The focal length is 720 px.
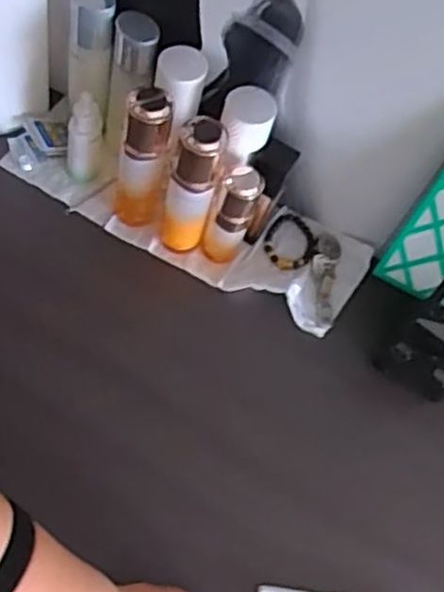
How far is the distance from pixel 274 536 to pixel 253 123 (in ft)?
1.162

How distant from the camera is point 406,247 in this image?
69.6 cm

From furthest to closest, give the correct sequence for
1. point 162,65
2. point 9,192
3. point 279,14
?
point 9,192
point 162,65
point 279,14

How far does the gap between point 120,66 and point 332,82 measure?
20.3 centimetres

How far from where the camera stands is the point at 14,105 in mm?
752

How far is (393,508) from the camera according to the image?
652mm

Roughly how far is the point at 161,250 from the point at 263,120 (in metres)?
0.180

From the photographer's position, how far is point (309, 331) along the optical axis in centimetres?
73.2

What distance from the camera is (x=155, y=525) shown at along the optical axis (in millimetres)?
614

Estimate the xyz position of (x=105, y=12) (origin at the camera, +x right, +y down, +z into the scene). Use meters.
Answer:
(-0.109, -0.262, 0.659)

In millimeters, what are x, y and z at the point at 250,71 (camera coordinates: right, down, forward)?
(24, -202, 659)

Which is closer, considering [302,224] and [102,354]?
[102,354]

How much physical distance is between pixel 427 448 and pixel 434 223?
0.205 m

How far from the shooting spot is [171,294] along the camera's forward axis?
728mm

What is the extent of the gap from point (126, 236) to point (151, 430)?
0.676 feet

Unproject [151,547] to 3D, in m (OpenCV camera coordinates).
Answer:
(-0.060, 0.211, 0.604)

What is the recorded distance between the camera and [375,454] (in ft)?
2.222

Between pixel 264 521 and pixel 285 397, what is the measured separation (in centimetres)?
12.1

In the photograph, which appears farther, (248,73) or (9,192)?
(9,192)

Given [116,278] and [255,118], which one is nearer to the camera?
[255,118]

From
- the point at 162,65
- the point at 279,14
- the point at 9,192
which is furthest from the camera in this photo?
the point at 9,192

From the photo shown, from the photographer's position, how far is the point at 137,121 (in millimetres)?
624

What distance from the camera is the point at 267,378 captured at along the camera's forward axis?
0.702 metres
